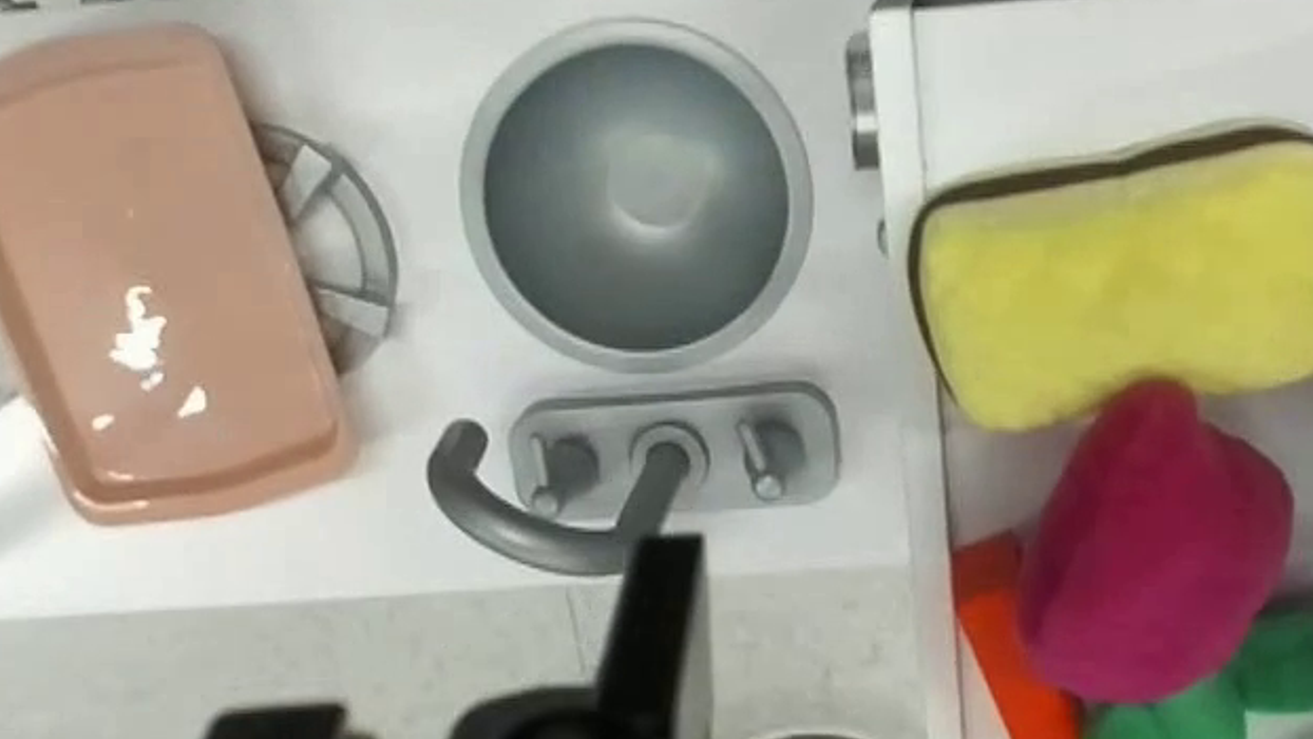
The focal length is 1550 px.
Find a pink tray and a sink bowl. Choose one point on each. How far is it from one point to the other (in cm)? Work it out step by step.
Pink tray: at (123, 169), depth ≈ 71.5 cm
Sink bowl: at (640, 205), depth ≈ 75.9 cm
Difference across the image ≈ 23.3 cm
Depth difference = 75.9 − 71.5 = 4.4 cm
Straight-line distance = √(difference across the image² + depth difference²) = √(23.3² + 4.4²) = 23.7 cm
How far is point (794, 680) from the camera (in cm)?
127.3
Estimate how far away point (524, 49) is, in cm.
71.9
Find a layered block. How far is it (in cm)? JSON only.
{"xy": [1143, 279], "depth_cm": 28.5}
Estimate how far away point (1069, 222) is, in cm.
28.8
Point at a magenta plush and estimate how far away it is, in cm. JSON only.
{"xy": [1157, 543], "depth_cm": 28.8}
